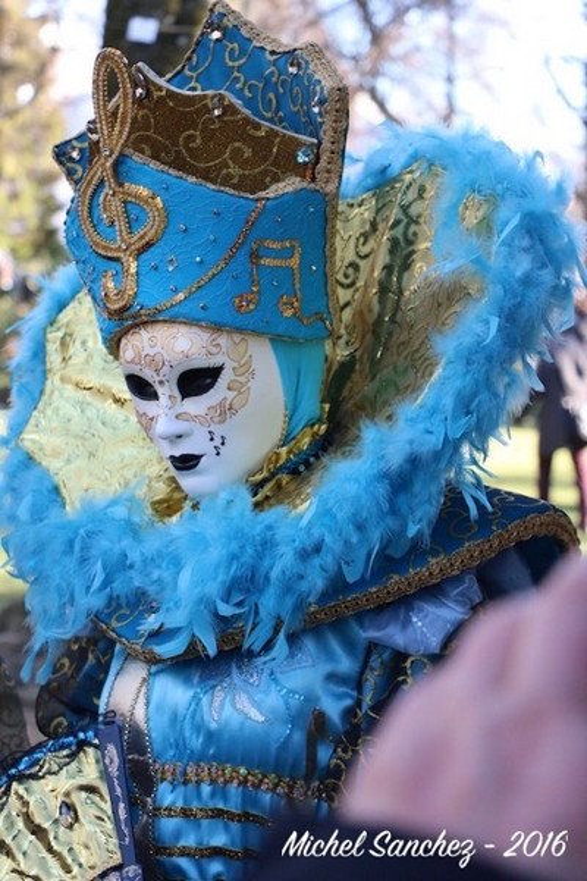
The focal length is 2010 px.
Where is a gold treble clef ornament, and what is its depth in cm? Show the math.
Pixel: (116, 190)
Edge pixels: (107, 49), (125, 310)
Apparent size = √((125 - 107)² + (310 - 49)²) = 262 px
Physical size ≈ 27.9 cm
Distance from the camera = focal length × physical size / apparent size = 2010 × 27.9 / 262 = 214.0 cm
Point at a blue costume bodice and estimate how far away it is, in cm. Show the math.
Pixel: (242, 739)
Edge pixels: (137, 815), (383, 648)
Apparent size = √((383 - 137)² + (815 - 648)²) = 297 px
Physical size ≈ 31.0 cm
Distance from the camera = focal length × physical size / apparent size = 2010 × 31.0 / 297 = 209.8 cm
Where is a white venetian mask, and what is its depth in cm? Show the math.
Pixel: (204, 400)
Edge pixels: (147, 323), (256, 469)
Apparent size = √((256 - 147)² + (469 - 323)²) = 182 px
Physical size ≈ 19.3 cm
Distance from the camera = focal length × physical size / apparent size = 2010 × 19.3 / 182 = 213.1 cm
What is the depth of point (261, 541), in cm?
207.3
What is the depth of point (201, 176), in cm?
217.0
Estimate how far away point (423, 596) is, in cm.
207.3
